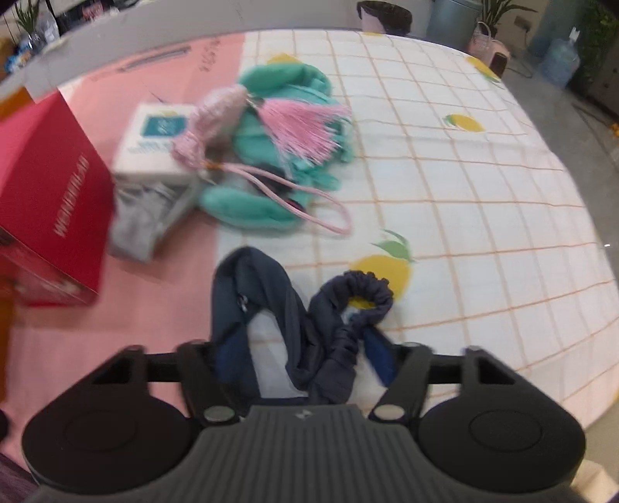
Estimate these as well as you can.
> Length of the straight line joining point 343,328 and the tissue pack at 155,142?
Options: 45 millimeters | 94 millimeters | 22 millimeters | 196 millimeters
196 millimeters
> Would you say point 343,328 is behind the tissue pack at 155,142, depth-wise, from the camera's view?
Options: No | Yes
No
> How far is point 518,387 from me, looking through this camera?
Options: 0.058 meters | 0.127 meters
0.058 meters
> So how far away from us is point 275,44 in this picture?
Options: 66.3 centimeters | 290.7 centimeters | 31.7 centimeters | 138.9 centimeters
31.7 centimeters
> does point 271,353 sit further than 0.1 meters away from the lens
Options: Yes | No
Yes
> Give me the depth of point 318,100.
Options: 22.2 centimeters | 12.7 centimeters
22.2 centimeters
